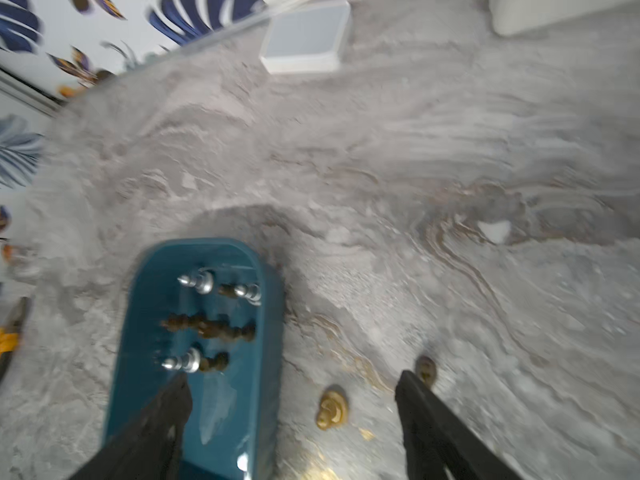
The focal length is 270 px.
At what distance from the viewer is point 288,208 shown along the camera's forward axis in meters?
0.30

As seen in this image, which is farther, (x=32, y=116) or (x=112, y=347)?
(x=32, y=116)

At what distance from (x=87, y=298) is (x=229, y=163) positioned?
292 mm

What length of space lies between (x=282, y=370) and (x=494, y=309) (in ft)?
0.63

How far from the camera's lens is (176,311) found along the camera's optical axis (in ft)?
1.02

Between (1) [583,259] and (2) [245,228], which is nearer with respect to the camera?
(1) [583,259]

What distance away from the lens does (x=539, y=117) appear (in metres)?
0.25

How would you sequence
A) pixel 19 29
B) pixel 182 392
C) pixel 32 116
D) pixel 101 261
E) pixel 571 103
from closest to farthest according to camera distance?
pixel 182 392
pixel 571 103
pixel 101 261
pixel 19 29
pixel 32 116

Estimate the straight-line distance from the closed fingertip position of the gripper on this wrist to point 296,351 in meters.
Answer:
0.18

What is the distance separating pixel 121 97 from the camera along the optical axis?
1.568ft

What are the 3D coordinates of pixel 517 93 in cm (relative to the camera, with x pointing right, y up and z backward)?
(17.6, 12.3, -25.7)

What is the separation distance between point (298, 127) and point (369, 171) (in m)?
0.11

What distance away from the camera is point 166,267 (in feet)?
0.97

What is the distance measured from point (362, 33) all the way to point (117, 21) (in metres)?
0.45

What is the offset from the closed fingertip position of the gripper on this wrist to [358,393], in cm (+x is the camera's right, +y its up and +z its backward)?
(4.1, -7.5, -14.4)

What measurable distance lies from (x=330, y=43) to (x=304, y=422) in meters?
0.37

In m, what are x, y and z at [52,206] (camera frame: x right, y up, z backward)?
(-0.520, 0.060, -0.470)

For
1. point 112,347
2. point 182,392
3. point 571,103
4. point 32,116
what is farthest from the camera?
point 32,116

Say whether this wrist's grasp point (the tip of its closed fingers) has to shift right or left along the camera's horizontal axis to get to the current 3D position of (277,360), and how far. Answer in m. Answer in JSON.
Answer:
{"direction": "left", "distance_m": 0.033}

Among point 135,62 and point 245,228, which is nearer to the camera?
point 245,228

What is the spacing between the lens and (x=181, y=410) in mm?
86

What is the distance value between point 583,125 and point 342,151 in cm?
19.8

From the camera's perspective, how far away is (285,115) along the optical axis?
0.34 m

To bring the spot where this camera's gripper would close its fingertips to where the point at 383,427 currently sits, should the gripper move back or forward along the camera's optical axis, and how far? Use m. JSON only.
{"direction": "forward", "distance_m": 0.133}

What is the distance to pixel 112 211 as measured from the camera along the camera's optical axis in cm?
40.4

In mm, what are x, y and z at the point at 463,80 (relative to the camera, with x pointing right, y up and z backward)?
(139, 146, -275)

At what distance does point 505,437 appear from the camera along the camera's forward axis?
0.673ft
